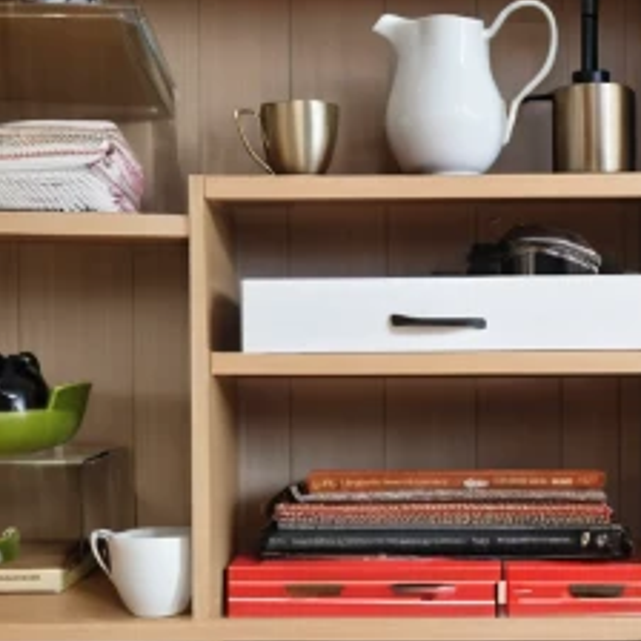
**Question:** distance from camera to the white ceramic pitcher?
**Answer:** ~140 centimeters

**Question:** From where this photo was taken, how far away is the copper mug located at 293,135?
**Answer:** ~140 centimeters

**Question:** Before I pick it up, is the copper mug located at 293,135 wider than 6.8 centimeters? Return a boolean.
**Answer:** true

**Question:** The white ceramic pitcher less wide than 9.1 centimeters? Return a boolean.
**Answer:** false

